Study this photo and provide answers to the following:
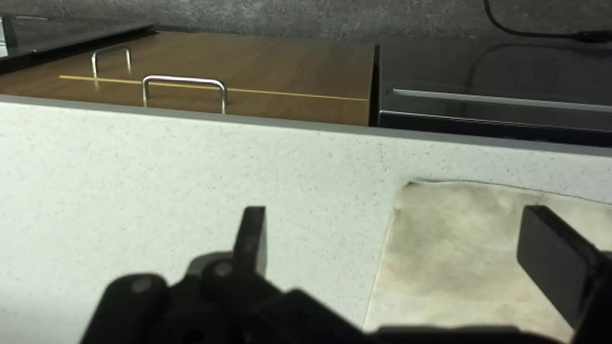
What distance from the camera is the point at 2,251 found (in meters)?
0.575

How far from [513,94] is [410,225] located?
0.256 meters

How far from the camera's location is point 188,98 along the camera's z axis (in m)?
0.591

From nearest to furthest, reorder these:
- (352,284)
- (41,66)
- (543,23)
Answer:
(352,284) < (41,66) < (543,23)

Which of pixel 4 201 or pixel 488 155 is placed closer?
pixel 488 155

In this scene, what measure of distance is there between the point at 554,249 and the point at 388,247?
1.138 ft

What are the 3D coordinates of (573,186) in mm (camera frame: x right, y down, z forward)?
(241, 13, 427)

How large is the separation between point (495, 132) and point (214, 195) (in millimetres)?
294

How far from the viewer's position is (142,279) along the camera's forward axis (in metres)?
0.108

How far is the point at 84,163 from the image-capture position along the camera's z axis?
505mm

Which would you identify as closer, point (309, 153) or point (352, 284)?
point (309, 153)

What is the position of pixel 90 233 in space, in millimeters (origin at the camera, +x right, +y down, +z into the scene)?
(-249, 71, 541)

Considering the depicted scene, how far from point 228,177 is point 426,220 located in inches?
7.97

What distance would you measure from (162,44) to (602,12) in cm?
104.3

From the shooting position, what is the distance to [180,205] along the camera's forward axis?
50.5cm

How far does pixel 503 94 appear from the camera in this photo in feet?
1.948

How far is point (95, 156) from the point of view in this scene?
49.9 cm

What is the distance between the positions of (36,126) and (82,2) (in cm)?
102.9

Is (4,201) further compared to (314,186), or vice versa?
(4,201)

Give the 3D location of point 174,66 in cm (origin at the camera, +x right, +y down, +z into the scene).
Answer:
(-22.2, -17.9, 78.4)

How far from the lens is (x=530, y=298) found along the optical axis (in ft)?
1.572

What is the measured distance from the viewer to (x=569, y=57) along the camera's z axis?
36.32 inches

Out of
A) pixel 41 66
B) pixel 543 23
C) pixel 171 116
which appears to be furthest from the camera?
pixel 543 23
